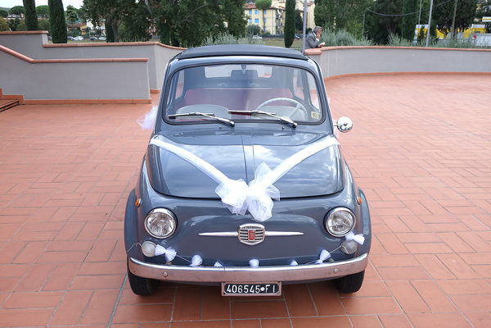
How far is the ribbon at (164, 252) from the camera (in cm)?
198.7
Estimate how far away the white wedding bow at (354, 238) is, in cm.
199.0
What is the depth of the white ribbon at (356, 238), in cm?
199.0
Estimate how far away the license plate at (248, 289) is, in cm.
198.5
